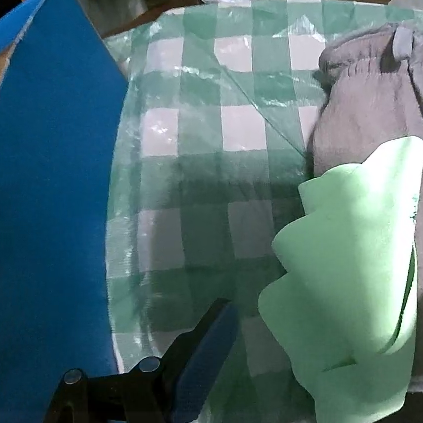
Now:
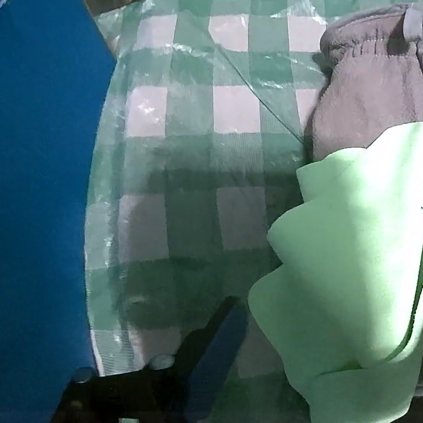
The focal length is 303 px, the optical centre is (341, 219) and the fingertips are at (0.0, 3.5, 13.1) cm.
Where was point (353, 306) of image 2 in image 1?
[349, 308]
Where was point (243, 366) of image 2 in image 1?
[253, 364]
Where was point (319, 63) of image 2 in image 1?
[320, 80]
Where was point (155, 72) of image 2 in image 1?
[166, 94]
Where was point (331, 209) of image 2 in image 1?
[329, 220]
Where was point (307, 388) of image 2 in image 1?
[311, 384]
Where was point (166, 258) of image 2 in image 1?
[182, 267]
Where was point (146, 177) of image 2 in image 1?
[162, 193]
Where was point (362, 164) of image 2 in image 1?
[357, 178]
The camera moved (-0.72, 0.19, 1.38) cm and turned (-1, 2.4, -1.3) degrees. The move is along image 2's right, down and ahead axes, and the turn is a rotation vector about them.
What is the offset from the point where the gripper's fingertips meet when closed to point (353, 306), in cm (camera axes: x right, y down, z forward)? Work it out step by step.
In image 1: (349, 308)
Lens distortion: small
Without the rotation = (349, 308) rotated by (1, -2.4, 1.3) degrees = (334, 302)
Parallax in x = 334 − 353 = -19 px
Pixels from centre = 334 − 341 = -7 px
Depth = (focal length × move right − pixels from centre × move ahead) / parallax = (303 × (-0.72) − (-7) × 1.38) / (-19) = (-218.16 − (-9.66)) / (-19) = -208.5 / (-19) = 11.0 cm
Right of the camera = (x − centre x) × depth / focal length = (353 − 341) × 11.0 / 303 = 0.4 cm
Down from the camera = (y − centre y) × depth / focal length = (306 − 219) × 11.0 / 303 = 3.2 cm
Offset = (right, down, depth) − fingertips = (0.4, 3.2, 11.0) − (0.0, 3.5, 13.1) = (0.4, -0.3, -2.1) cm
Would closing now pinch that exact spot? yes
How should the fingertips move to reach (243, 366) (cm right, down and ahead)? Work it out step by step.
In image 1: (253, 364)
Lens distortion: too large to triangulate
Depth by eye ≈ 13.8 cm
Right of the camera ≈ -5.1 cm
Down from the camera ≈ 7.6 cm
Offset = (right, down, depth) − fingertips = (-5.1, 7.6, 13.8) − (0.0, 3.5, 13.1) = (-5.1, 4.1, 0.7) cm
Would closing now pinch that exact spot? no
